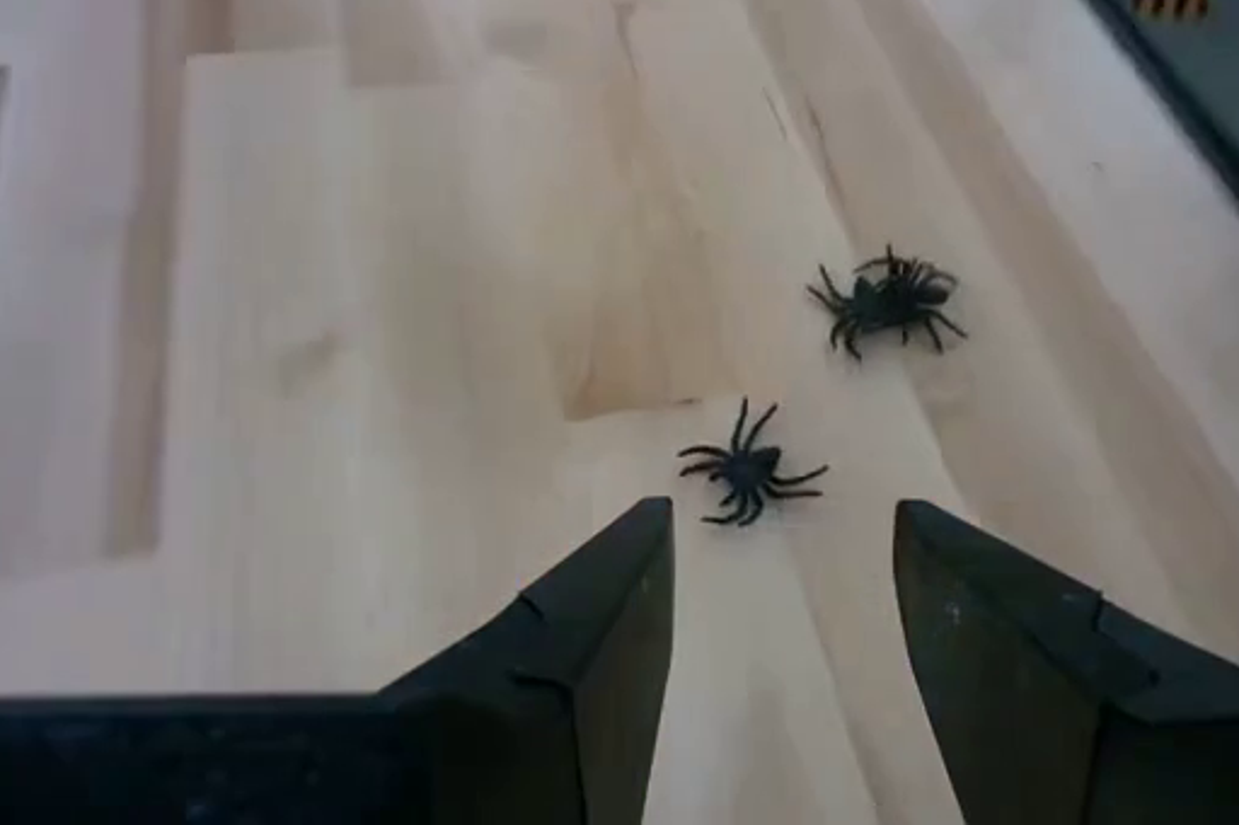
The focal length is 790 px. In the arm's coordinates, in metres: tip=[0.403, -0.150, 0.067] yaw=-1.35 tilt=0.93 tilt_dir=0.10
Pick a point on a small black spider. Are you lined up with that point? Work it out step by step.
Small black spider: pixel (894, 303)
Where the gripper would land if it went straight down: (717, 656)
Gap right in the image: about 0.049 m
Gap up in the image: about 0.095 m
Image right, in the arm's axes = (cos(yaw), sin(yaw)) = (cos(-1.35), sin(-1.35)) = (0.219, -0.976)
Image up, in the arm's axes = (-sin(yaw), cos(yaw)) = (0.976, 0.219)
Move = gap right * image right + gap up * image up = 0.049 * (0.219, -0.976) + 0.095 * (0.976, 0.219) = (0.103, -0.027) m
Goal = tip + move = (0.403, -0.150) + (0.103, -0.027) = (0.506, -0.177) m
Length of the move = sqrt(0.103^2 + (-0.027)^2) = 0.106 m
Lined up (within 0.02 m)? 0.106 >= 0.02, so no
